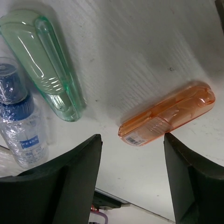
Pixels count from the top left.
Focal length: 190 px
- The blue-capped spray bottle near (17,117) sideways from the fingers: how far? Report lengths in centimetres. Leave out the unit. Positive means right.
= -8.2
